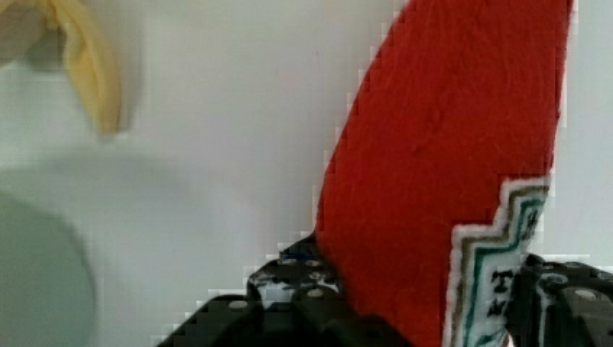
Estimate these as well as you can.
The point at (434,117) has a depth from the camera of 0.135 m.
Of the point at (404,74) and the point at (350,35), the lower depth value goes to the point at (404,74).
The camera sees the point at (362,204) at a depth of 0.140 m.
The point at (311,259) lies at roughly 0.134 m from the camera.
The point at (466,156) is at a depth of 0.132 m.
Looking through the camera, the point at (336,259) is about 0.140 m away.
